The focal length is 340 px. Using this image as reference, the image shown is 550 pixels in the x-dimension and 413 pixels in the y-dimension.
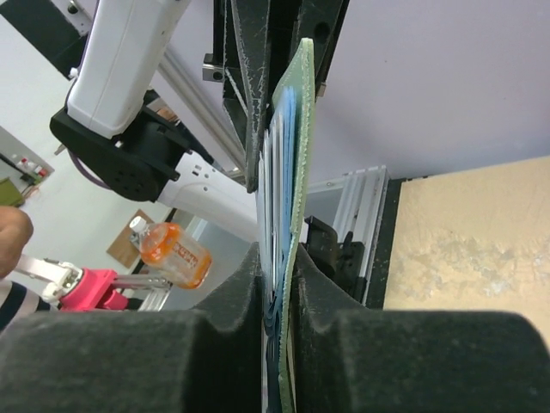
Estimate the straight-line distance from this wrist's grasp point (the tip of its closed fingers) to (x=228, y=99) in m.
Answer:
0.110

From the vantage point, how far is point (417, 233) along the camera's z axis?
0.566 metres

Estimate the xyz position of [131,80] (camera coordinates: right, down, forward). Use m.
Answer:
(-0.139, -0.121, 0.310)

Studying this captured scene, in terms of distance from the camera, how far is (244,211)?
43.7 cm

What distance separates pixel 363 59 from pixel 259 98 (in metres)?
0.458

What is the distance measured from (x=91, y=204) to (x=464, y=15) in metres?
2.711

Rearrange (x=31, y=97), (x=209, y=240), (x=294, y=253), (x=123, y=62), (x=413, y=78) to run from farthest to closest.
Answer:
(x=31, y=97) → (x=209, y=240) → (x=413, y=78) → (x=123, y=62) → (x=294, y=253)

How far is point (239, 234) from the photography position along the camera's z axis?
17.91 inches

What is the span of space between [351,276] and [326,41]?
0.453 m

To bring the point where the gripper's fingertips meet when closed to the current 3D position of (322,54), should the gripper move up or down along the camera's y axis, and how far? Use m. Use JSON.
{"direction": "up", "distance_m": 0.094}

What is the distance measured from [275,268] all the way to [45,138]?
9.410 ft

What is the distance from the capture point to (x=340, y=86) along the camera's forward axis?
60.0 centimetres

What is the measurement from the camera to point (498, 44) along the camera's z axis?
470 mm

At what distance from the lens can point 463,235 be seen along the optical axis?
51.6cm

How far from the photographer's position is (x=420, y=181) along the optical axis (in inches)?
25.23

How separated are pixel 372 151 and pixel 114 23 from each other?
0.531 metres

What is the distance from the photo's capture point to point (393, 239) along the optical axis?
586mm

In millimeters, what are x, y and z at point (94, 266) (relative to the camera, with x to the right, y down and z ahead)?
(-1422, 420, 2550)

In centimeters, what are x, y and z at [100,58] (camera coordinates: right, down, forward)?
(-15.8, -13.4, 29.4)

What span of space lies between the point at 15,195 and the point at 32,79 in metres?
0.812

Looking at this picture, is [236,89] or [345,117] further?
[345,117]

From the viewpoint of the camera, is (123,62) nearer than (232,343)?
No

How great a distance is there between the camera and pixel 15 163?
7.518 feet

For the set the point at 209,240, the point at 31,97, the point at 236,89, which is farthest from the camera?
the point at 31,97

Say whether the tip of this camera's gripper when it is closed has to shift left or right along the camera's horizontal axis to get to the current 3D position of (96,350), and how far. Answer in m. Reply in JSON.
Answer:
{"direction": "left", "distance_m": 0.016}

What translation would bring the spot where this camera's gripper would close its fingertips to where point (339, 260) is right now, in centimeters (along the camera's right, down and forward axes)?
(10.4, 7.1, 44.6)
